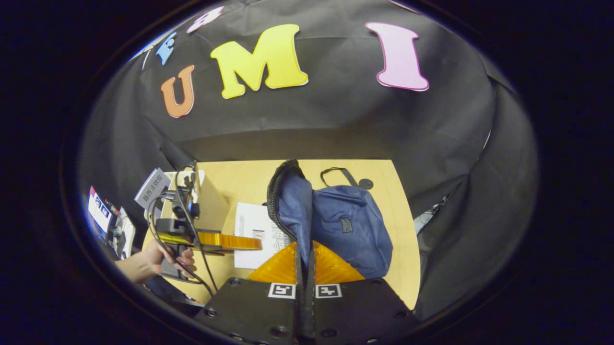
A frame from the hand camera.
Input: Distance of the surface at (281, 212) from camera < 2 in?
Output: No.
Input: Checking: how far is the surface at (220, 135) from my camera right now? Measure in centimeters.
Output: The depth of the surface at (220, 135) is 66.9 cm.
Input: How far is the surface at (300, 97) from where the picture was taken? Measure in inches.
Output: From the lens, the surface at (300, 97) is about 18.7 in away.
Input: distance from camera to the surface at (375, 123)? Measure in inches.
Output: The camera sees the surface at (375, 123) at a depth of 19.7 in.
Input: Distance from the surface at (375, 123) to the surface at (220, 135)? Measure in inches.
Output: The 3D distance between the surface at (220, 135) and the surface at (375, 123) comes to 27.7 in.
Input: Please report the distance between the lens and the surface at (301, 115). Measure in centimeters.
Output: Seen from the camera, the surface at (301, 115) lies at a depth of 53.1 cm.
